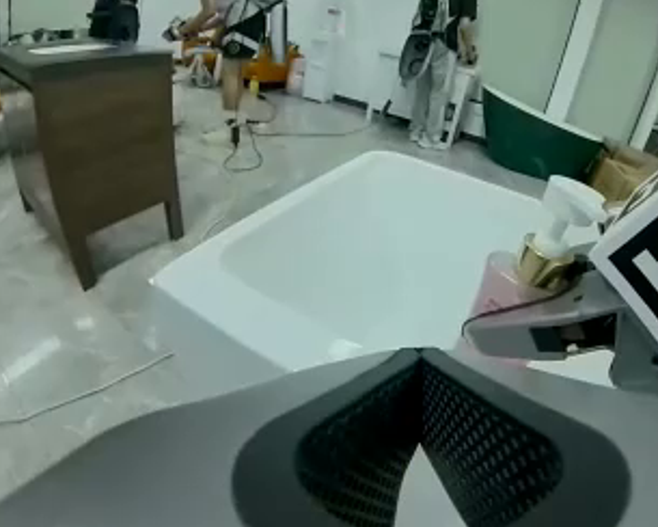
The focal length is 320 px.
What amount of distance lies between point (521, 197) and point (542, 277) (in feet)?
2.42

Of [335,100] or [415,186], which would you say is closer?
[415,186]

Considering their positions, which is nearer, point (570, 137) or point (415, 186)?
point (415, 186)

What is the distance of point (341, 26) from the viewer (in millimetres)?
3347

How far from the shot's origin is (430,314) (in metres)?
1.03

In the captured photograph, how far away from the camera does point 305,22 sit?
3589mm

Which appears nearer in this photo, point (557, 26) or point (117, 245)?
point (117, 245)

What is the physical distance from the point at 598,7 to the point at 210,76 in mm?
4617

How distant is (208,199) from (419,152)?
1.91 m

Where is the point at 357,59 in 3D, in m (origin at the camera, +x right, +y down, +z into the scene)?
(0.246, -2.477, 3.505)

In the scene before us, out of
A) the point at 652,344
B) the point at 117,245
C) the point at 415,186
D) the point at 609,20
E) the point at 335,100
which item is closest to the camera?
the point at 652,344

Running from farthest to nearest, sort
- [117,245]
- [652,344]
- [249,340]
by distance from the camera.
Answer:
[117,245] > [249,340] > [652,344]

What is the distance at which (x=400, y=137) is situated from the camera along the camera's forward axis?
9.911 ft

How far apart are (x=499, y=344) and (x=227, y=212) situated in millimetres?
1612

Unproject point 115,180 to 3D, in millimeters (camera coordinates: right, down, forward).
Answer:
(-749, -249, 1067)

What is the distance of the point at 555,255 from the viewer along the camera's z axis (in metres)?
0.19

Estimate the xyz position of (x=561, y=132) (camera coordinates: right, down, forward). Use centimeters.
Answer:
(201.9, -109.1, 221.3)

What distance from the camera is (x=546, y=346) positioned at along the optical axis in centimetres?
17.9

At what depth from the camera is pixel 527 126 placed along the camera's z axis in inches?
92.70

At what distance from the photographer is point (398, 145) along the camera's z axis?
2804 millimetres

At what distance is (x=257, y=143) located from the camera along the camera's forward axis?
242.1 centimetres

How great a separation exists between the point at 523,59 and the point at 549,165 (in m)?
1.24

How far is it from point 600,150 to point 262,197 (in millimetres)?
2921
